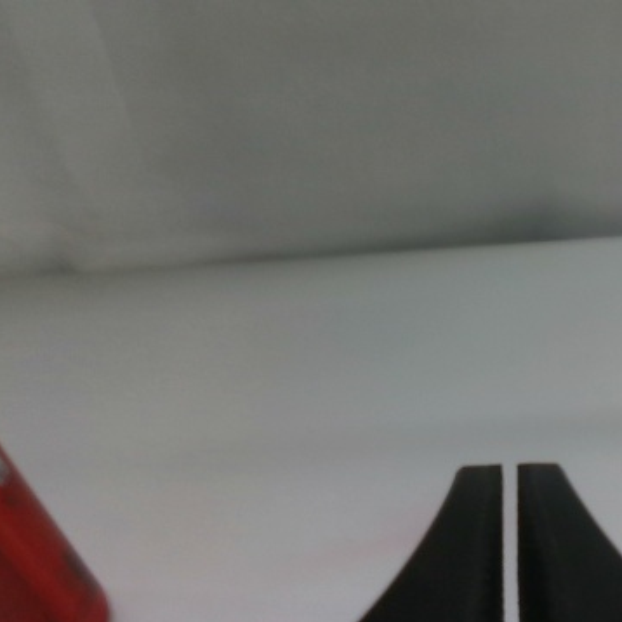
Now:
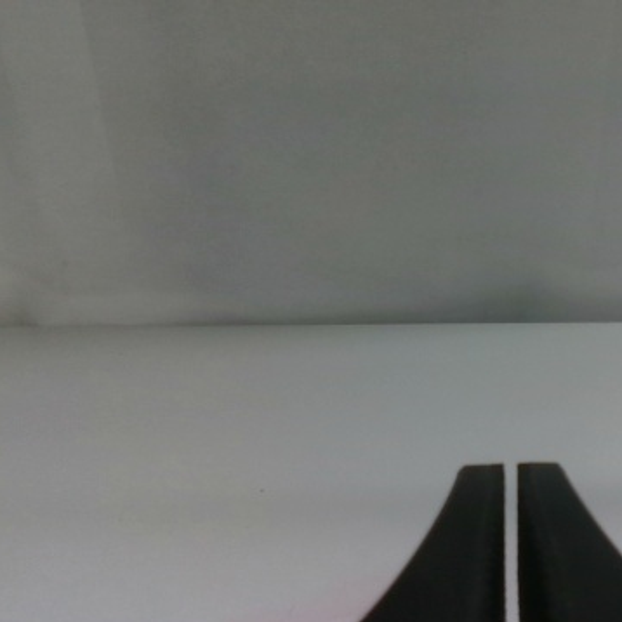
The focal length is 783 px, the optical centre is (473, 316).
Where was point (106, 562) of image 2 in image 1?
[182, 506]
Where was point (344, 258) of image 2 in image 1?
[362, 189]
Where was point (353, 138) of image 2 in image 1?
[360, 73]
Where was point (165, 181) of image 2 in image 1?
[181, 129]
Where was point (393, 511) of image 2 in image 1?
[430, 445]
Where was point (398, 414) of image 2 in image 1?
[427, 346]
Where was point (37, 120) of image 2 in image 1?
[49, 79]
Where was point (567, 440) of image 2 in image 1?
[585, 365]
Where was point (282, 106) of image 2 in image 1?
[287, 47]
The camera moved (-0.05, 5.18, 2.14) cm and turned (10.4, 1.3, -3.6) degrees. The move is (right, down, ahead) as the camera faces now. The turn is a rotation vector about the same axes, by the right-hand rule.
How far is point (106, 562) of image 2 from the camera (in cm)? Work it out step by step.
Same point in image 1: (182, 506)
Lens distortion: small
Corrected for the turn = (182, 506) rotated by (-10.4, -1.3, 3.6) degrees = (126, 647)
Disparity in y = 647 - 562 = 85 px
Pixels from centre = 647 - 316 = 331 px
Depth = (focal length · move down - pixels from centre · move ahead) / disparity = (783 · 5.18 - 331 · 2.14) / 85 = (4055.94 - 708.34) / 85 = 3347.6 / 85 = 39.4 cm
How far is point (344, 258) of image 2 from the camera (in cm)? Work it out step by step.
Same point in image 1: (362, 189)
Lens distortion: small
Corrected for the turn = (362, 189) rotated by (-10.4, -1.3, 3.6) degrees = (349, 325)
Disparity in y = 325 - 258 = 67 px
Pixels from centre = 325 - 316 = 9 px
Depth = (focal length · move down - pixels from centre · move ahead) / disparity = (783 · 5.18 - 9 · 2.14) / 67 = (4055.94 - 19.26) / 67 = 4036.68 / 67 = 60.2 cm
